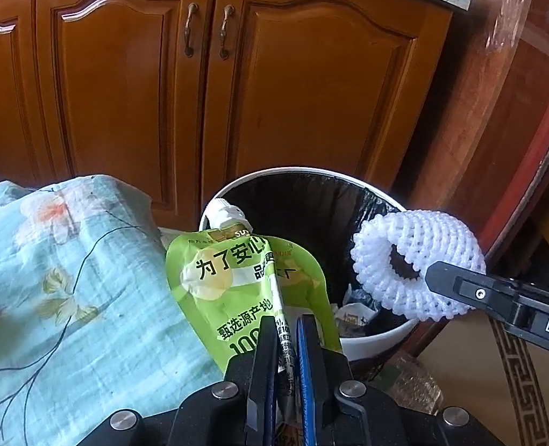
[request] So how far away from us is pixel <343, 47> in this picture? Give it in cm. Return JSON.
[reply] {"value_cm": 57.2}
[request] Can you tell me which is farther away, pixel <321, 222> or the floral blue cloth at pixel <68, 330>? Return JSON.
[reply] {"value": "pixel <321, 222>"}
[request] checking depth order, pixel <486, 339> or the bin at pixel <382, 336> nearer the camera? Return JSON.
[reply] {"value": "bin at pixel <382, 336>"}
